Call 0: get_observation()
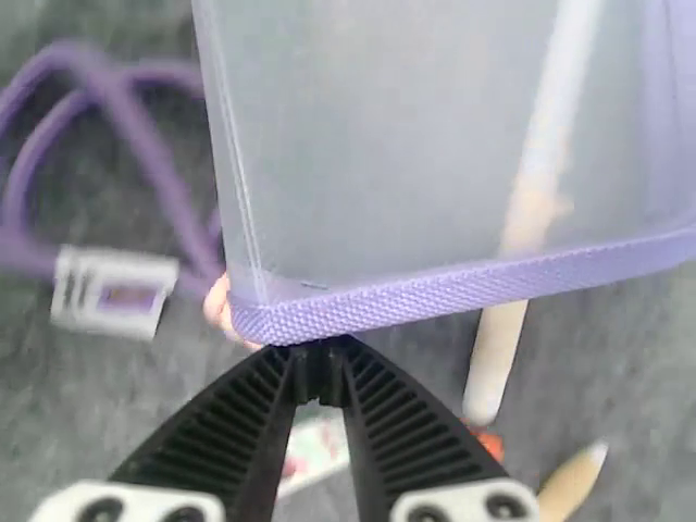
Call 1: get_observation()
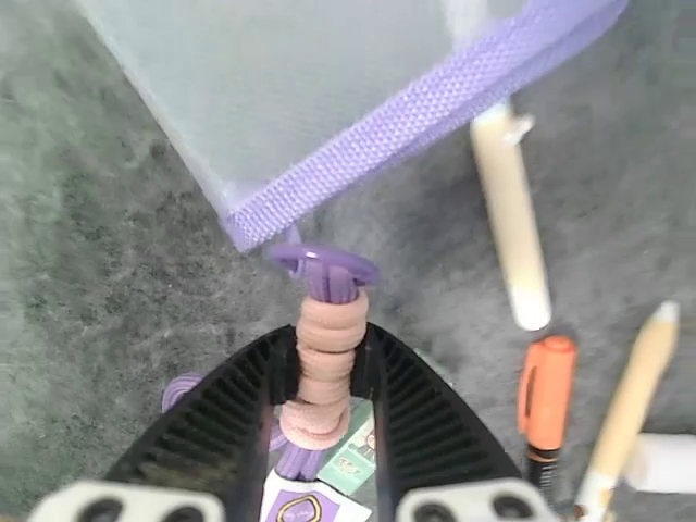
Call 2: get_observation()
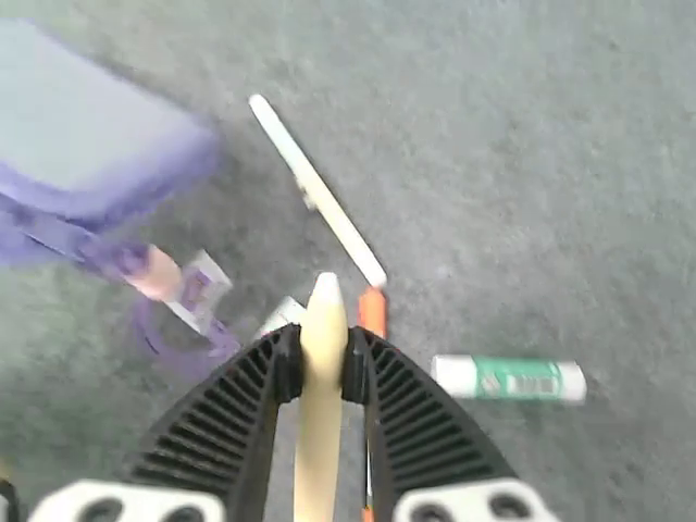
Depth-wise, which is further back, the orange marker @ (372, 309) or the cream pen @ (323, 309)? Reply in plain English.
Between the orange marker @ (372, 309) and the cream pen @ (323, 309), the object deeper in the scene is the orange marker.
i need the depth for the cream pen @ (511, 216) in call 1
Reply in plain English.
The cream pen @ (511, 216) in call 1 has a depth from the camera of 161 mm.
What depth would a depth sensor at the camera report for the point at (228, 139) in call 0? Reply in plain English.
The point at (228, 139) in call 0 has a depth from the camera of 143 mm.
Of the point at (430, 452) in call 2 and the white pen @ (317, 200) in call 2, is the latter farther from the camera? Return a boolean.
true
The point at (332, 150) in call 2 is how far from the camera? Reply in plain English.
From the lens, the point at (332, 150) in call 2 is about 324 mm away.
